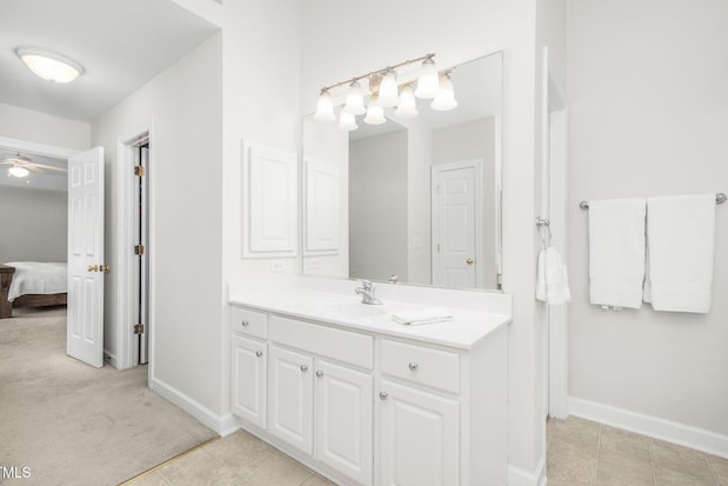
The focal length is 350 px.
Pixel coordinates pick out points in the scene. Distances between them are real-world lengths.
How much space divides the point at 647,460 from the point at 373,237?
1.93 m

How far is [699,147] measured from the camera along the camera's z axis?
196 centimetres

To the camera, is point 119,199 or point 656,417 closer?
point 656,417

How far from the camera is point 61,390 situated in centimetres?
281

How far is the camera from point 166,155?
2.67m

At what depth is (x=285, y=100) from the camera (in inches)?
100

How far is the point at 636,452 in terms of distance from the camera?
193 centimetres

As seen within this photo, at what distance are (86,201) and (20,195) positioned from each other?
6.47 m

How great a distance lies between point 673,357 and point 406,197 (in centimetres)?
185

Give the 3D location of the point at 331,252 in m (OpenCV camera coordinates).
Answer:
(-0.23, 0.07, 2.44)

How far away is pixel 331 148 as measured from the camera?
2.43m

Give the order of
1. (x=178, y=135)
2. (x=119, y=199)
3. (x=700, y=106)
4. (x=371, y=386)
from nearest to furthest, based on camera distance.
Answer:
(x=371, y=386) → (x=700, y=106) → (x=178, y=135) → (x=119, y=199)

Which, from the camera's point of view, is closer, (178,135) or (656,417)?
(656,417)

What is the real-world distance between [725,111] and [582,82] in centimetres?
75

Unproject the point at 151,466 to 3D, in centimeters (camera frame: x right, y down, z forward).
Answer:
(-113, 119, 187)

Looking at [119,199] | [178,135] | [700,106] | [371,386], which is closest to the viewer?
[371,386]

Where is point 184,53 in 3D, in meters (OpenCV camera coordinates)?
(-1.27, -1.34, 2.49)

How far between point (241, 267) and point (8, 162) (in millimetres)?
6328

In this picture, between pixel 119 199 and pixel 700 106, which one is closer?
pixel 700 106

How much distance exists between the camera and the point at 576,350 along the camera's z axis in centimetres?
238

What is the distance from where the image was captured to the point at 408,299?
2002 millimetres

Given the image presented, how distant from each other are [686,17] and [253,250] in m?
2.92

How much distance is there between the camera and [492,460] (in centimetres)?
148
